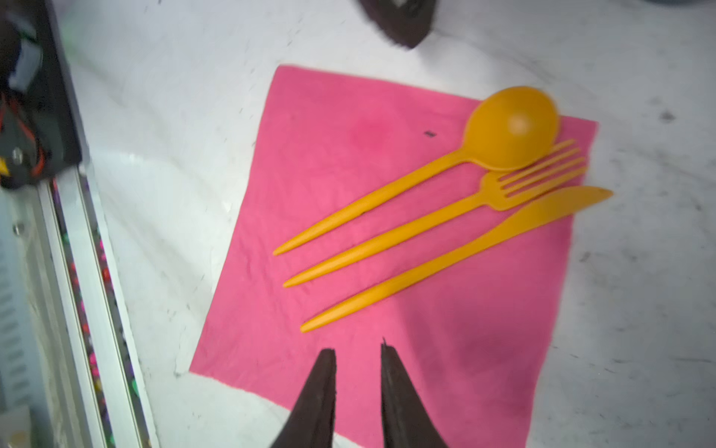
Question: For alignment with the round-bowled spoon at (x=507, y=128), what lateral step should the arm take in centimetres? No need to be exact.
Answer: For the round-bowled spoon at (x=507, y=128): 9 centimetres to the right.

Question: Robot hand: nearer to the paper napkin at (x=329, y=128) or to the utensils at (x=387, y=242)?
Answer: The answer is the utensils.

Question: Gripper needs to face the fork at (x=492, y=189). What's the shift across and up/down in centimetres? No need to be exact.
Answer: Move the gripper 8 centimetres to the right and 4 centimetres up.

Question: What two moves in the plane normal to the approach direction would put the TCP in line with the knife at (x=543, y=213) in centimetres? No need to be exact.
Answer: Just 11 centimetres to the right and 3 centimetres up.

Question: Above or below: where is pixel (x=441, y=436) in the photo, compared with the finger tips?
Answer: Pixel (x=441, y=436) appears below the finger tips in the photo.

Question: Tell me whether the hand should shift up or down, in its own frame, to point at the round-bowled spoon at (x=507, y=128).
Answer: In the tool frame, pointing straight at the round-bowled spoon at (x=507, y=128) requires the gripper to move up.

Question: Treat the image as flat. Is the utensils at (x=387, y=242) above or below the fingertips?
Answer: In the image, the utensils at (x=387, y=242) is above the fingertips.

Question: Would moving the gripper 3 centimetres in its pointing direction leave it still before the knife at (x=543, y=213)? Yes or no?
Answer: yes

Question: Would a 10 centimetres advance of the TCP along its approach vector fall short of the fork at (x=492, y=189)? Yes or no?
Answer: no

